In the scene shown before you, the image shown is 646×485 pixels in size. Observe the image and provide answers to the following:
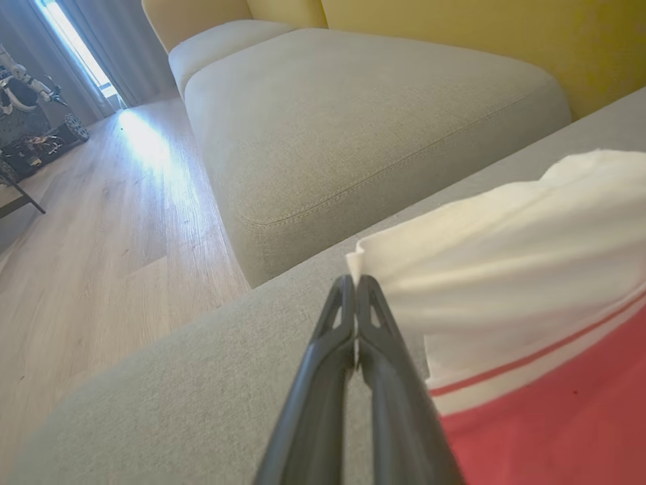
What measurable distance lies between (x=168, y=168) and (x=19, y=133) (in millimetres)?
1601

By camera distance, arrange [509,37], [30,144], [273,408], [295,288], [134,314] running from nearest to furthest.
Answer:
[273,408] → [295,288] → [509,37] → [134,314] → [30,144]

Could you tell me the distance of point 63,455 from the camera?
0.231 m

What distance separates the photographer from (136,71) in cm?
290.6

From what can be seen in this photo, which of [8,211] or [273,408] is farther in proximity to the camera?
[8,211]

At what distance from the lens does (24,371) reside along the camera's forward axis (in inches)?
34.76

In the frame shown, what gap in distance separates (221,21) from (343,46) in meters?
1.803

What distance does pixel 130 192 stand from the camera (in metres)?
1.564

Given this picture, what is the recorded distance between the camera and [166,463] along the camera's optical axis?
0.194 m

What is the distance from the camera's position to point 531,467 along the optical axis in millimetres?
130

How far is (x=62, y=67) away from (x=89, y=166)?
4.243 ft

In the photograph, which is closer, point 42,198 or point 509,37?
point 509,37

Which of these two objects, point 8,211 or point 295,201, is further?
point 8,211

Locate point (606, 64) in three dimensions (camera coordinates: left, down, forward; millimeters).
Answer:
(-425, -270, 452)

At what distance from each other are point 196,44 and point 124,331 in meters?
1.552

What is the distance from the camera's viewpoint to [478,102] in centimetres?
45.3

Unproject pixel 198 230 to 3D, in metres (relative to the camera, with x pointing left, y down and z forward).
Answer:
(0.410, -0.038, 1.131)

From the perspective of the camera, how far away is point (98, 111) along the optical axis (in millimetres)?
2939

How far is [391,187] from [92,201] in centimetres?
167.8

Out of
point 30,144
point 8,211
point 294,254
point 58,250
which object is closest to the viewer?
point 294,254

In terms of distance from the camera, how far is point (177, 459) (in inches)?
7.56

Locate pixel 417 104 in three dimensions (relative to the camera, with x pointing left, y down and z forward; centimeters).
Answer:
(-13.7, -20.0, 47.1)

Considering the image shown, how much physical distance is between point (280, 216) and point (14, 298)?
1279mm
